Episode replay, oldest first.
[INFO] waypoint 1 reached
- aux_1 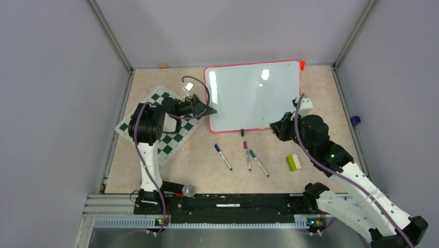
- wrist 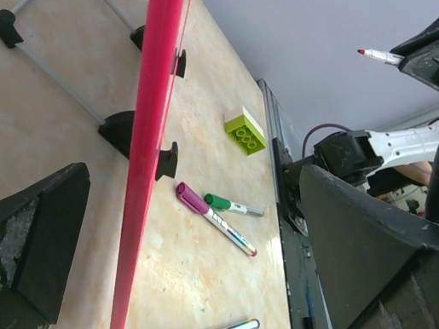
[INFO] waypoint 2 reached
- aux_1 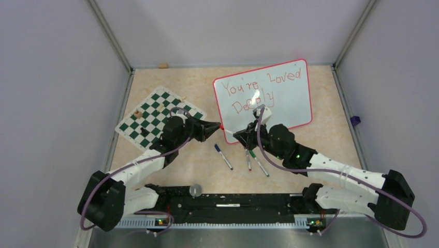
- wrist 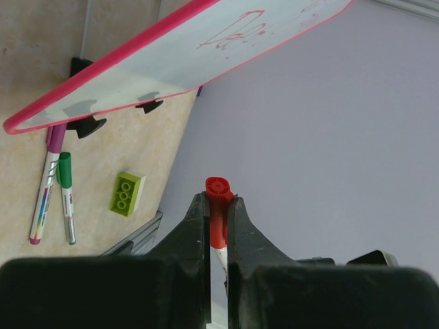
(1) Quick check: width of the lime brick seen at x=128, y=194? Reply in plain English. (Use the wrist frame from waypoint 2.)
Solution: The breadth of the lime brick seen at x=128, y=194 is about 3.9 centimetres.
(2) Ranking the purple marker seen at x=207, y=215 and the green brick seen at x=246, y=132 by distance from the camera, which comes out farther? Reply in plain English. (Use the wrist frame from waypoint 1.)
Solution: Of the two, the purple marker seen at x=207, y=215 and the green brick seen at x=246, y=132, the farther is the green brick.
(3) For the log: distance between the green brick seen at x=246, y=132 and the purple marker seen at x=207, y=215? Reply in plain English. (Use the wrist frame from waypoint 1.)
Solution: Going straight from the green brick seen at x=246, y=132 to the purple marker seen at x=207, y=215 covers 19.4 centimetres.
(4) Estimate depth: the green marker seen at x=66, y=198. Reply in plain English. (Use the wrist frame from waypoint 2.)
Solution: Measured from the camera, the green marker seen at x=66, y=198 is 32.4 centimetres away.
